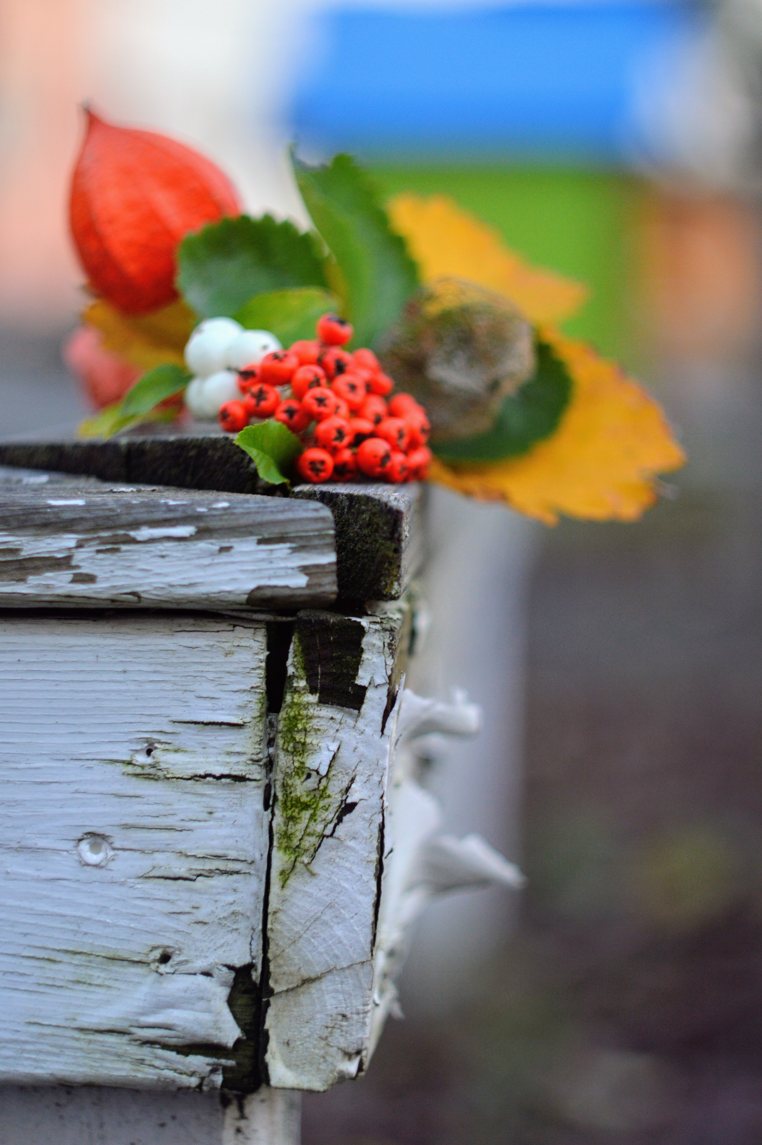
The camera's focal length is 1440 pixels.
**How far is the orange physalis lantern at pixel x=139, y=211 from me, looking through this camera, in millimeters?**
414

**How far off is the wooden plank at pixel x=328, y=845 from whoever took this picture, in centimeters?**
32.4

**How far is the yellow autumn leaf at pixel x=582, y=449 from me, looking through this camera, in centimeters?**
42.4

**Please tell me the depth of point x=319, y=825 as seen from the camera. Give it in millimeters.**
323

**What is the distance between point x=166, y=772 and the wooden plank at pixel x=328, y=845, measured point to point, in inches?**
1.6

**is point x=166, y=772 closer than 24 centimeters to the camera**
no

